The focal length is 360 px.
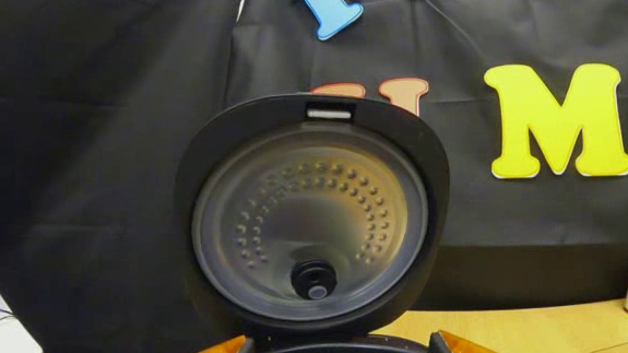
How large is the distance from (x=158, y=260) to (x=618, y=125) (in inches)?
46.17

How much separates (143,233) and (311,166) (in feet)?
2.47

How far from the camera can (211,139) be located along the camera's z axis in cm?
21.1

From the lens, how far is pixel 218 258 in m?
0.25

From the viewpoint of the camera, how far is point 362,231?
27.7 cm

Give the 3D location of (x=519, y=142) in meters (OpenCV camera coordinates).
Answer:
(0.433, -0.088, 0.643)

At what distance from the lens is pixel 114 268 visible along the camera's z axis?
0.76 meters

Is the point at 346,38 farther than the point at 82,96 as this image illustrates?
Yes

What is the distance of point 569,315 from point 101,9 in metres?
1.40

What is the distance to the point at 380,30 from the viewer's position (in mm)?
843

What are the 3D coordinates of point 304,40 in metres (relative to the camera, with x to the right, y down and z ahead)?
(-0.035, -0.455, 0.957)

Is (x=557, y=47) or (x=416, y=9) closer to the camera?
(x=557, y=47)

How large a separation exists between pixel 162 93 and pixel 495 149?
0.85 m

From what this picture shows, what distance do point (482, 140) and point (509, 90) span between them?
146mm

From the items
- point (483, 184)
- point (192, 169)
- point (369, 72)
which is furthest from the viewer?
point (369, 72)

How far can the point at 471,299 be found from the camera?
0.68 metres

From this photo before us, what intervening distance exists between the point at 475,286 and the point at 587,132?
457 millimetres

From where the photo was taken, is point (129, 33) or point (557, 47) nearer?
point (557, 47)

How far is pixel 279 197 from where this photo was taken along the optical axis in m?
0.25

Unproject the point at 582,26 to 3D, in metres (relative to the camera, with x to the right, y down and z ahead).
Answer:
(0.604, -0.411, 0.550)

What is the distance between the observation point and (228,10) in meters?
1.01

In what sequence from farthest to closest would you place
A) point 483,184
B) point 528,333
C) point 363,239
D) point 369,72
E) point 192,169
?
point 369,72
point 483,184
point 528,333
point 363,239
point 192,169

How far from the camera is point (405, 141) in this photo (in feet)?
0.77
